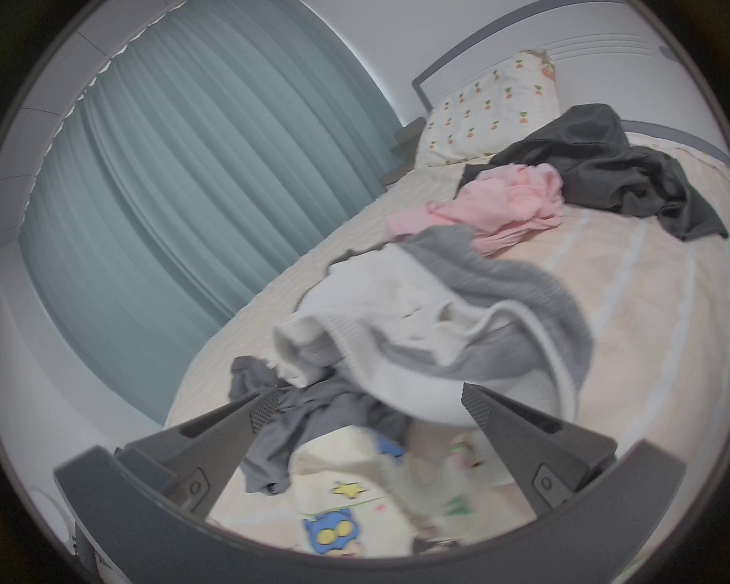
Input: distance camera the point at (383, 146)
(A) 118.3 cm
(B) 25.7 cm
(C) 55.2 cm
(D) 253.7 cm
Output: (A) 118.3 cm
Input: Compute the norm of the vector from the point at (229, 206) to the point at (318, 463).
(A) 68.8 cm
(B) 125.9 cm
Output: (B) 125.9 cm
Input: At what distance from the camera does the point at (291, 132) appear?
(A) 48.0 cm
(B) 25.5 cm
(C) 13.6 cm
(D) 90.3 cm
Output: (D) 90.3 cm
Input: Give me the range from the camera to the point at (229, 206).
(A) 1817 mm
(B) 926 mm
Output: (B) 926 mm
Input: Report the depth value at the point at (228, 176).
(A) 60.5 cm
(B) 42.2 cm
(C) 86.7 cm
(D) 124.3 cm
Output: (C) 86.7 cm
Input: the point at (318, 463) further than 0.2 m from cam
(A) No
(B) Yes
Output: (A) No
